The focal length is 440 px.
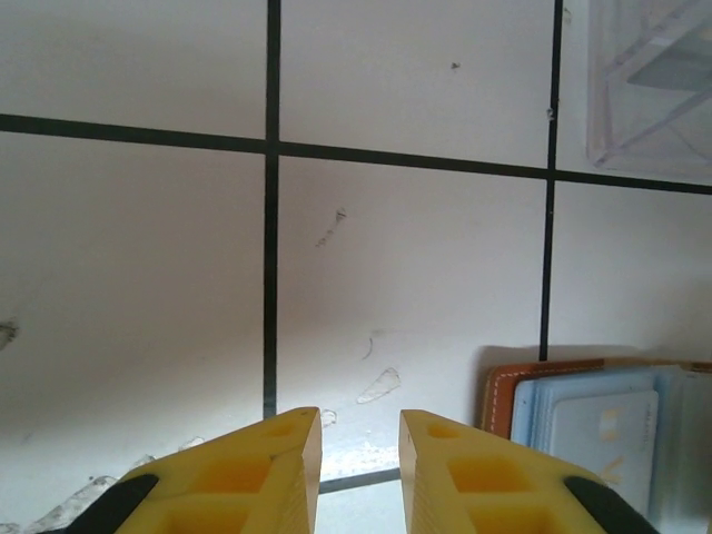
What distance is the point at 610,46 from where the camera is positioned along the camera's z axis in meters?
0.163

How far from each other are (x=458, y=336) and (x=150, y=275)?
0.096 m

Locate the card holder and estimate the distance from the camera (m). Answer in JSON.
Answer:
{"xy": [506, 389], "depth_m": 0.146}

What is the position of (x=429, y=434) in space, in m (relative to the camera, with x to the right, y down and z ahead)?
(0.013, 0.029, 0.077)

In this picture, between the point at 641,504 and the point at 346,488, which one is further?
the point at 641,504

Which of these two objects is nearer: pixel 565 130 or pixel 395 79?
pixel 395 79

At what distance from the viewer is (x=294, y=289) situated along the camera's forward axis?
0.126 metres

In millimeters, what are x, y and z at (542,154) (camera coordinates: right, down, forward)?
(67, -41, 155)

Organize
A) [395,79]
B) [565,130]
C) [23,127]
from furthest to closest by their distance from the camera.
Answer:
[565,130] → [395,79] → [23,127]

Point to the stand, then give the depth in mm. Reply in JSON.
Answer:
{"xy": [651, 90], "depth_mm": 170}

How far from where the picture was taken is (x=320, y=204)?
12.7 cm

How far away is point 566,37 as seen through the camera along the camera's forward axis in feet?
0.511

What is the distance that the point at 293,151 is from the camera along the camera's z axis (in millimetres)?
124

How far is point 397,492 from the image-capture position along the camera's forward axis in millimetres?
143

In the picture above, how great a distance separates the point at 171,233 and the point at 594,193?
5.85 inches

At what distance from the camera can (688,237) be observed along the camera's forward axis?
0.609ft

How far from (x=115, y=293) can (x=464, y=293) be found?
0.104 m

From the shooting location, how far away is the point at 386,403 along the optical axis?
0.139 metres
